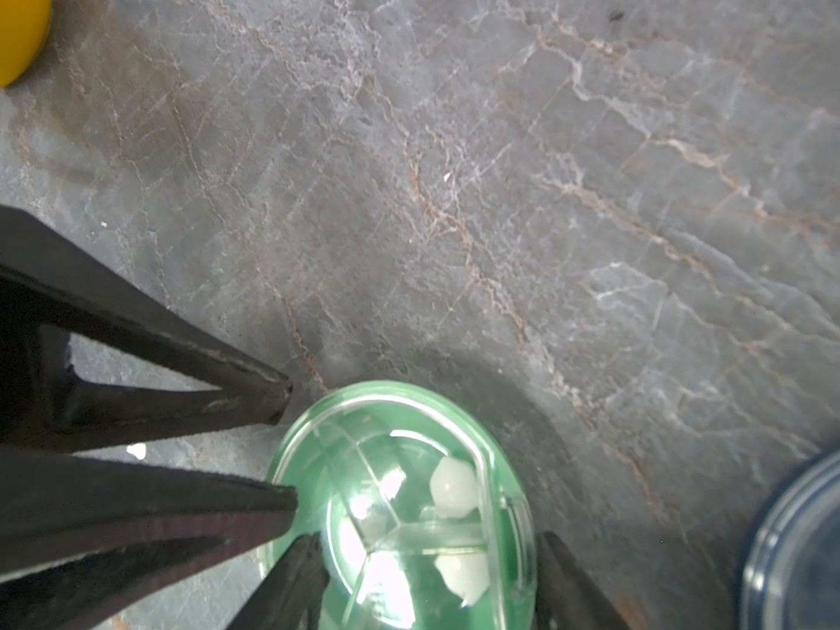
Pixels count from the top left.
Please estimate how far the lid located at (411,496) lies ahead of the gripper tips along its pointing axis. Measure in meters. approx. 0.014 m
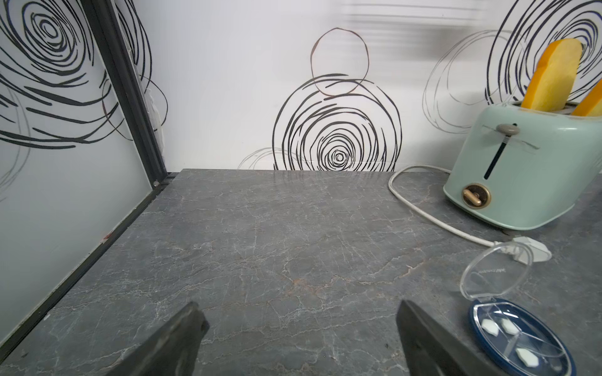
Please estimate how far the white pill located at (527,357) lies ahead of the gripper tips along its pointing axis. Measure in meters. approx. 0.039 m
